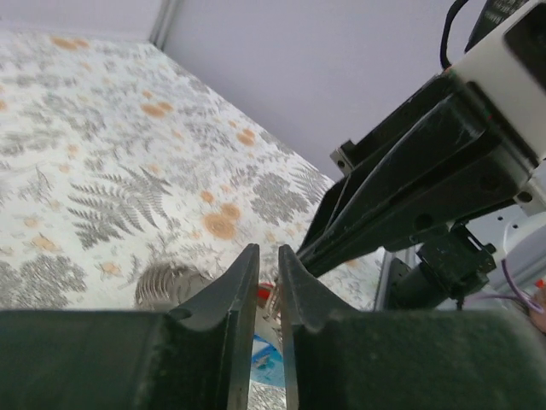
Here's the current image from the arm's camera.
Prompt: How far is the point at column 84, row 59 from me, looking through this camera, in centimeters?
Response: Around 56.8 centimeters

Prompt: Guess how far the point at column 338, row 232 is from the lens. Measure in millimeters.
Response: Around 167 millimeters

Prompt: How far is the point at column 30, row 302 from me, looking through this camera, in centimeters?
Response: Around 25.0 centimeters

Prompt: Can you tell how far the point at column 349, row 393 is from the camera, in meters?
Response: Around 0.031 meters

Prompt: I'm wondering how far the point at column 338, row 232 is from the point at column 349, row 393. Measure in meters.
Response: Around 0.138 meters

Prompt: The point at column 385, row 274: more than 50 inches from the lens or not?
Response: No

